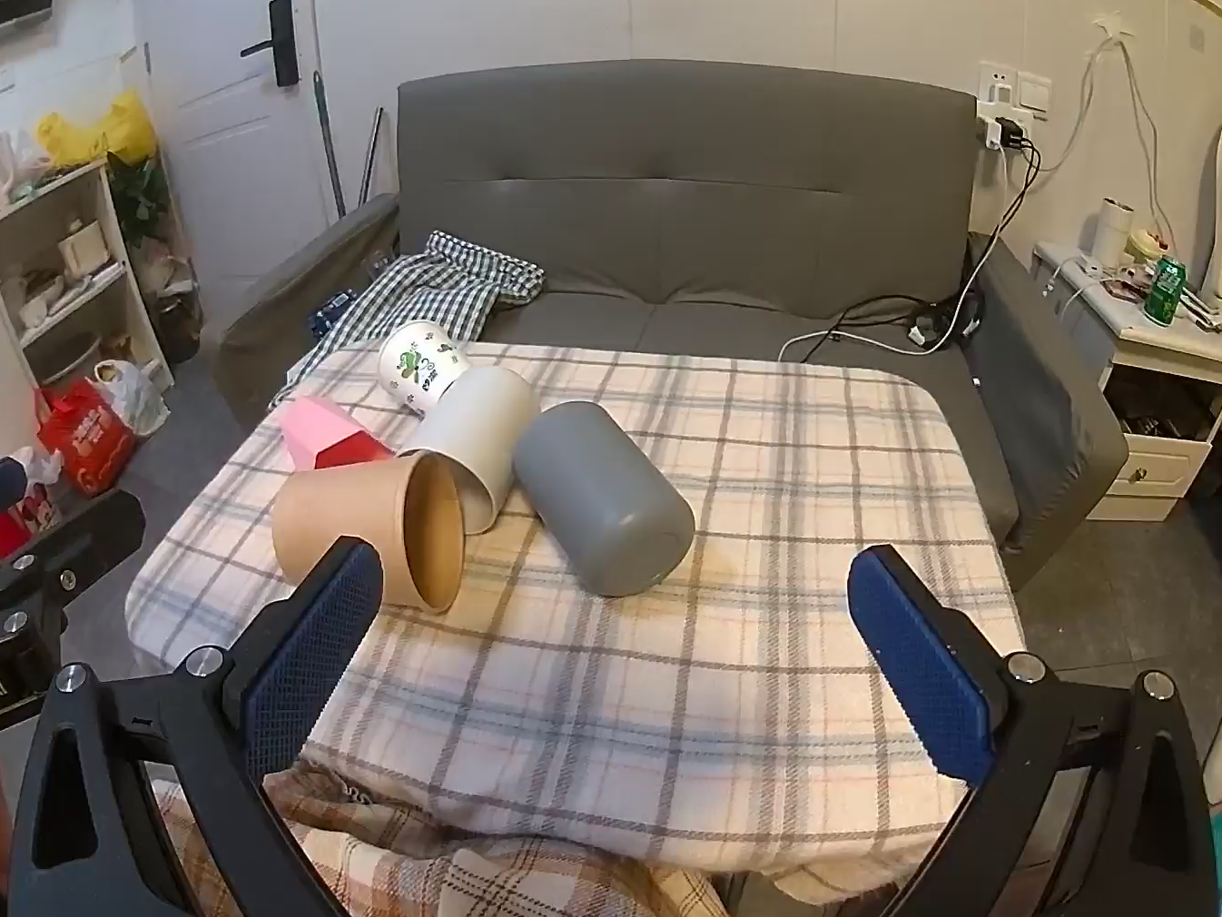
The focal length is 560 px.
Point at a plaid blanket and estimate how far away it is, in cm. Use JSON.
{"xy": [711, 720], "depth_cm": 23.1}
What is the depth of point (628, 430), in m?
0.422
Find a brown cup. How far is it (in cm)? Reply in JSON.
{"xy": [418, 532], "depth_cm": 31.8}
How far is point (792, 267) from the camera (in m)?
0.966
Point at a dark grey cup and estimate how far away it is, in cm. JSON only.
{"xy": [615, 516], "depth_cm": 27.2}
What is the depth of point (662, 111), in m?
0.916
